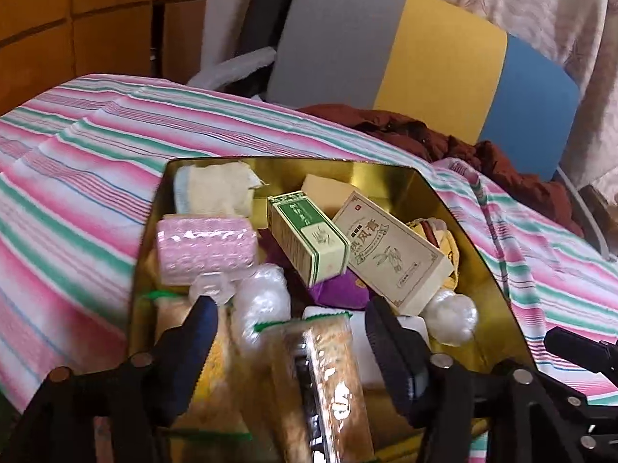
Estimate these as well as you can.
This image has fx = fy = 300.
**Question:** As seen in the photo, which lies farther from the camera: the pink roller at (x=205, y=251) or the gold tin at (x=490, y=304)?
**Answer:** the gold tin

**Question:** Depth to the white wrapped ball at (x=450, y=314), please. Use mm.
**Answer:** ~199 millimetres

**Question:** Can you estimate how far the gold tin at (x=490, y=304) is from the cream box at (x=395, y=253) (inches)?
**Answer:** ~4.5 inches

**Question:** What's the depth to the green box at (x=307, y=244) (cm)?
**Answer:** ~19.2 centimetres

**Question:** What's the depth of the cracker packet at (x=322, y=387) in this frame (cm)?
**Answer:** ~14.6 centimetres

